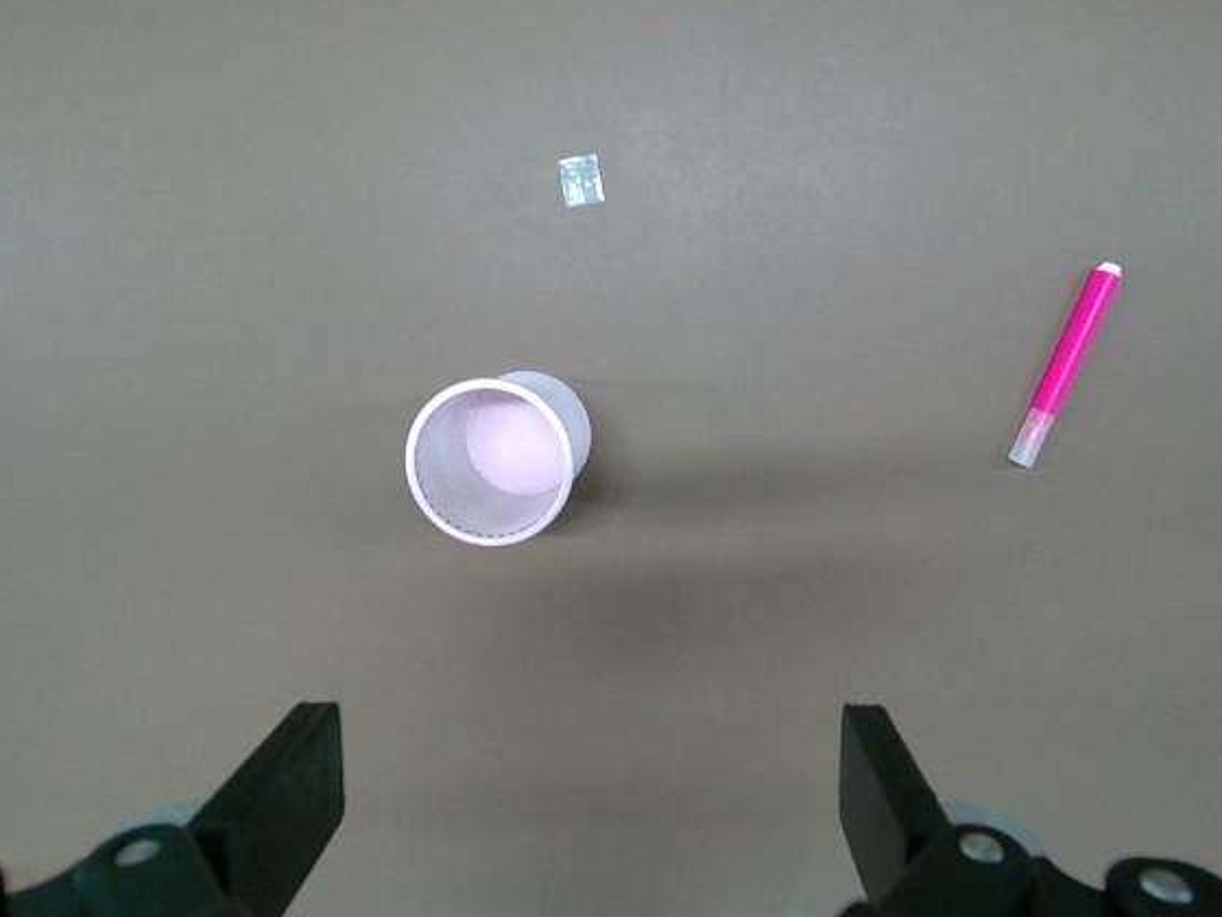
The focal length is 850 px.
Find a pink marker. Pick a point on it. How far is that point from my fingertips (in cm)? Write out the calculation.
Where the fingertips would meet: at (595, 722), depth ≈ 16.4 cm
Pink marker: at (1089, 311), depth ≈ 49.3 cm
Forward = object depth - fingertip depth = 49.3 - 16.4 = 32.9 cm
Right of the fingertips ≈ 26.9 cm
Down from the fingertips ≈ -11.6 cm
Distance = sqrt(forward^2 + right^2 + down^2) = sqrt(32.9^2 + 26.9^2 + (-11.6)^2) = 44.1 cm
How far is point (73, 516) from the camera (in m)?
0.56
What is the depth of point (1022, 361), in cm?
51.0
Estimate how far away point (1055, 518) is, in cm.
52.2
